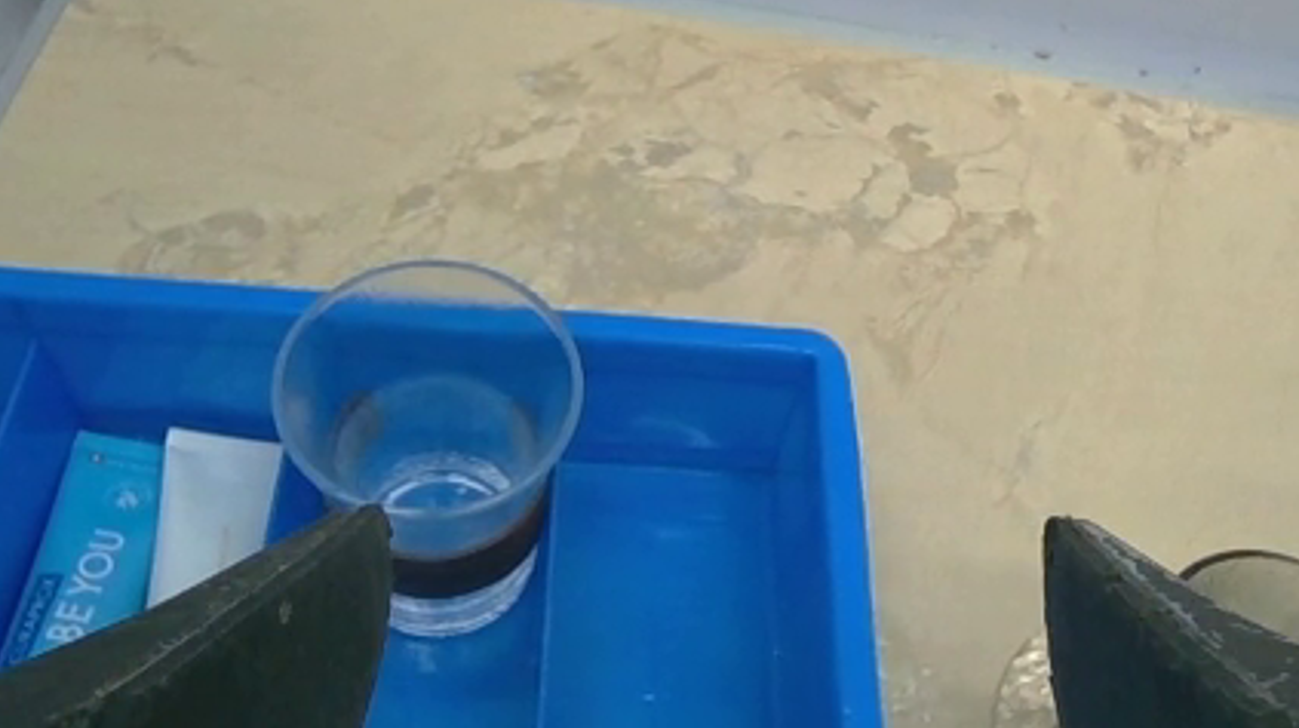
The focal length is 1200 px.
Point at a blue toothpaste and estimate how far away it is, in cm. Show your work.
Position in the image: (93, 557)
Endpoints: (40, 541), (147, 577)
Size in pixels = √((147 - 40)² + (577 - 541)²) = 113 px
Real size ≈ 3.6 cm
Distance = focal length × real size / size in pixels = 1200 × 3.6 / 113 = 38.2 cm
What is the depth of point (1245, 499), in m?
0.497
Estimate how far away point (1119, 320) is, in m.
0.541
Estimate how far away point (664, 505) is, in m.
0.442
